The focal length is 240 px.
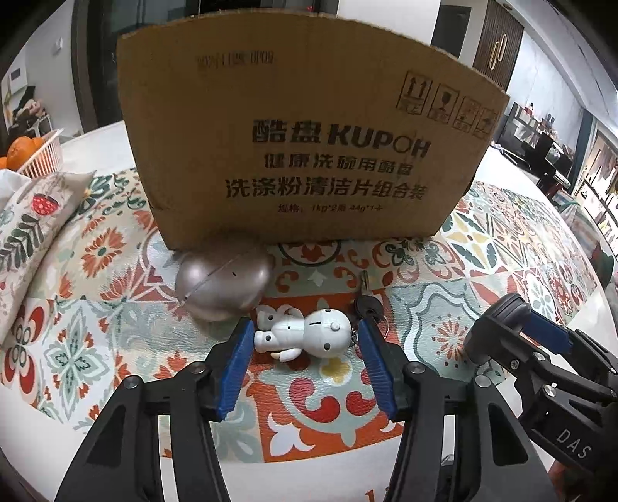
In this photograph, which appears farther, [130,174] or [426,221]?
[130,174]

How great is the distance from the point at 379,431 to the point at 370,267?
0.377 ft

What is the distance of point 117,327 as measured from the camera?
11.8 cm

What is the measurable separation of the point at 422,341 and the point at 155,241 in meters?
0.213

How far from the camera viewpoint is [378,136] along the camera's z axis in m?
0.109

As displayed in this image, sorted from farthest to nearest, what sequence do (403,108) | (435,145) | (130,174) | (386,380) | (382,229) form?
(130,174) > (382,229) > (435,145) > (403,108) > (386,380)

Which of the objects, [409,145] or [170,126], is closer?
[170,126]

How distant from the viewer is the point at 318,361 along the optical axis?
12.7 cm

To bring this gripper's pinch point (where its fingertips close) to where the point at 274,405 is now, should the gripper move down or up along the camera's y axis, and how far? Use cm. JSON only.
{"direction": "down", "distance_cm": 4.1}

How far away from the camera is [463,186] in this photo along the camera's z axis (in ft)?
0.486

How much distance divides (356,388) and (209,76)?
17.1 centimetres

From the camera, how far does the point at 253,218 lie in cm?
14.4

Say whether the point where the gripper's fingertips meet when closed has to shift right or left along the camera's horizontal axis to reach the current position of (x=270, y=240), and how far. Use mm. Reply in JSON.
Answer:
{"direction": "left", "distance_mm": 25}

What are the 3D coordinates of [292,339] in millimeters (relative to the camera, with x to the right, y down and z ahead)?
(-7, 40, 118)

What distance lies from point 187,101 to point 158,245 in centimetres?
12.2

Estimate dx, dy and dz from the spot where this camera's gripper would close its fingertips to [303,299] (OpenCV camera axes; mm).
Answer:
(-2, -11, 20)

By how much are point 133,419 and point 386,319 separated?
14.7cm

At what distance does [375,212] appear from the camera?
0.160 meters

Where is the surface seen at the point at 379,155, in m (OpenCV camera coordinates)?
(0.041, -0.061, 0.120)

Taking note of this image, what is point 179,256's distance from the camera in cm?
15.9

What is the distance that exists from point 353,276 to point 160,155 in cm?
14.3

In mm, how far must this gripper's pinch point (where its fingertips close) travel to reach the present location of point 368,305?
43

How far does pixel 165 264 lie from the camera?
15.3 centimetres

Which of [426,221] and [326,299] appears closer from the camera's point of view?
[326,299]

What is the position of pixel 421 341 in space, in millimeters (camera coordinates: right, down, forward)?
(77, 53, 140)

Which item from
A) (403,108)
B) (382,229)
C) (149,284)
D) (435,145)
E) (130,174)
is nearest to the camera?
(403,108)

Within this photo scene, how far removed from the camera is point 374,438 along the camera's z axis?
0.330 ft
